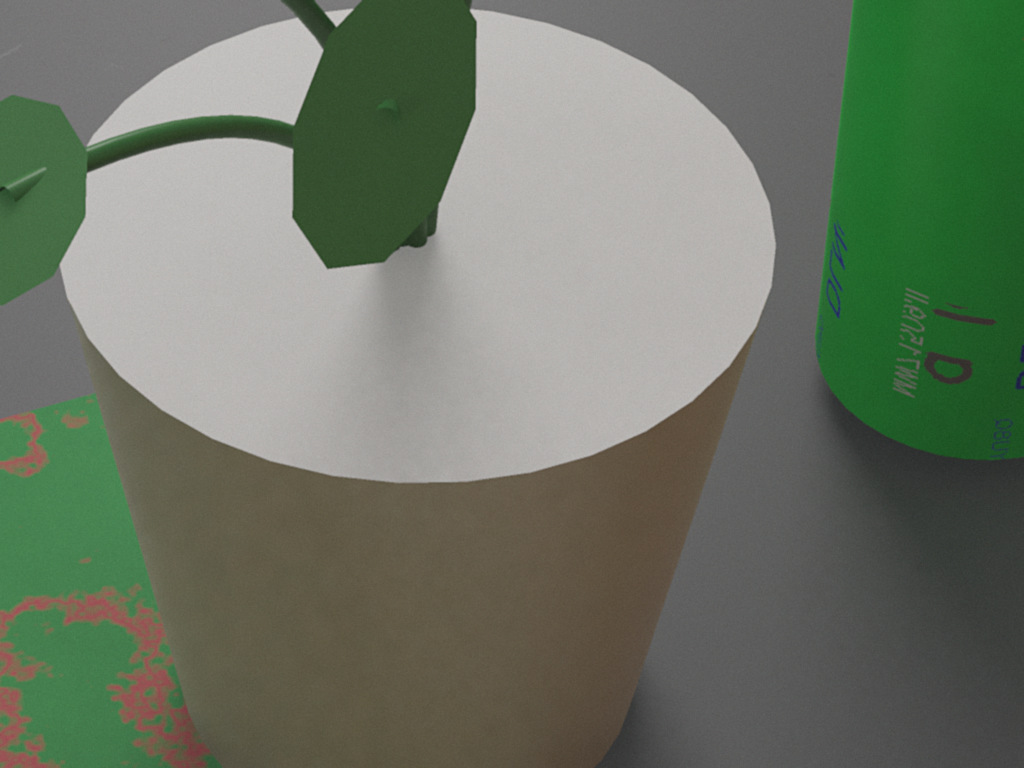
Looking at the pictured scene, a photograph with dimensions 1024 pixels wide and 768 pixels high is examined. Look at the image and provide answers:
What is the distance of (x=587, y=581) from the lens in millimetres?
720

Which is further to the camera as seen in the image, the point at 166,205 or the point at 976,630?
the point at 976,630

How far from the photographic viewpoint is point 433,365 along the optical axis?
27.57 inches

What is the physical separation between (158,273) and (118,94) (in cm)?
22.1

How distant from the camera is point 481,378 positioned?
698mm

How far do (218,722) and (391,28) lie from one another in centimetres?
22.3

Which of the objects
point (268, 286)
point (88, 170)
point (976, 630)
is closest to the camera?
point (88, 170)

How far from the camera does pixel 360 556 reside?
698mm

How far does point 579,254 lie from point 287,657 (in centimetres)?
8.9

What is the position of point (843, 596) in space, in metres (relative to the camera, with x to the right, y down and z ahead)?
(0.067, 0.043, 0.823)

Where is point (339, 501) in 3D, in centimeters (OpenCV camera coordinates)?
(-2.9, 2.0, 68.6)

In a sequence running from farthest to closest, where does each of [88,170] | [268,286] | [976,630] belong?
[976,630] > [268,286] > [88,170]

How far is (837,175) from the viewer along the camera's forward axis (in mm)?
830

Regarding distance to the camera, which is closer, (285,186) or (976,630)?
(285,186)

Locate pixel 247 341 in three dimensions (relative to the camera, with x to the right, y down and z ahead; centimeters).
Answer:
(-4.6, -0.7, 70.3)

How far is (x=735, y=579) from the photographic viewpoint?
82.5cm

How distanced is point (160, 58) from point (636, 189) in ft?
0.760

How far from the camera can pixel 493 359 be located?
70.2 cm

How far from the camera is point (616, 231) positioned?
0.727 meters

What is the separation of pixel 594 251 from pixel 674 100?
0.148ft

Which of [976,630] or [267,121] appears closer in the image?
[267,121]

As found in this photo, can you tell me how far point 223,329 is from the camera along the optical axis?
70.5 centimetres

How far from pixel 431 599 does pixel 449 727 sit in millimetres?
42
